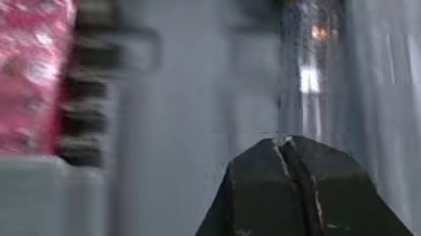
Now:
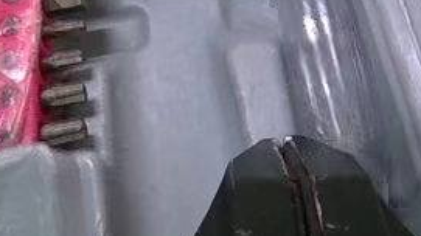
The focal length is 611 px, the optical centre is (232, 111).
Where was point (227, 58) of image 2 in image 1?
[230, 98]
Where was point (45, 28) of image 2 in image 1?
[73, 42]
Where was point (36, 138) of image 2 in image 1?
[53, 149]
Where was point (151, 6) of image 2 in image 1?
[168, 33]
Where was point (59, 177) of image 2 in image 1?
[69, 190]
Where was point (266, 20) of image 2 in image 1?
[269, 70]
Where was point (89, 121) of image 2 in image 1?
[100, 138]
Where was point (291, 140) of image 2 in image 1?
on the gripper
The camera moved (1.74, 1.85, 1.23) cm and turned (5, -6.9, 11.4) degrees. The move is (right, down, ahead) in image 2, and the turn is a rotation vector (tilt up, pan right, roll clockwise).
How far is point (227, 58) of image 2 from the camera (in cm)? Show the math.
In image 1: (230, 98)
Lens distortion: small
Corrected for the turn = (230, 98) rotated by (-5, 6.9, -11.4) degrees = (306, 144)
Parallax in y = 144 - 58 = 86 px
Pixels from centre = 144 - 111 = 33 px
Depth = (focal length × move down - pixels from centre × move ahead) / parallax = (611 × 1.85 - 33 × 1.23) / 86 = (1130.35 - 40.59) / 86 = 1089.76 / 86 = 12.7 cm
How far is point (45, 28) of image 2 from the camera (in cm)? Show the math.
In image 1: (73, 42)
Lens distortion: small
Corrected for the turn = (73, 42) rotated by (-5, 6.9, -11.4) degrees = (145, 121)
Parallax in x = 145 - 45 = 100 px
Pixels from centre = 145 - 232 = -87 px
Depth = (focal length × move right - pixels from centre × move ahead) / parallax = (611 × 1.74 - (-87) × 1.23) / 100 = (1063.14 - (-107.01)) / 100 = 1170.15 / 100 = 11.7 cm
